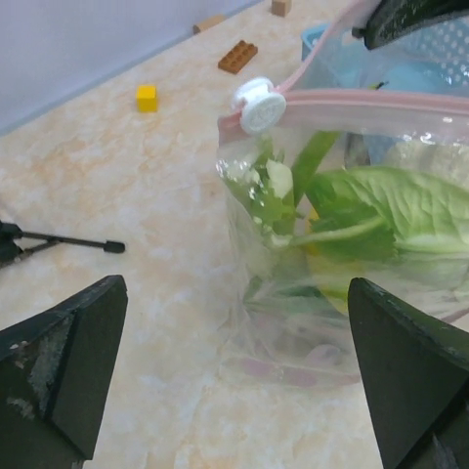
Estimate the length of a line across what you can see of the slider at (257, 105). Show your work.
True size ≈ 1.3 cm
Edge pixels: (241, 116), (278, 92)
Size in the image = √((278 − 241)² + (116 − 92)²) = 44 px
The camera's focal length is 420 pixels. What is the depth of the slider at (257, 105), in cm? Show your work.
Distance = focal length × true size / size in the image = 420 × 1.3 / 44 = 12.4 cm
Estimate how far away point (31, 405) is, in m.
0.081
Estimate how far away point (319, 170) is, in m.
0.171
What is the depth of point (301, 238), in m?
0.176
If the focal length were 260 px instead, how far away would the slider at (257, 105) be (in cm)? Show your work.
Distance = focal length × true size / size in the image = 260 × 1.3 / 44 = 7.7 cm
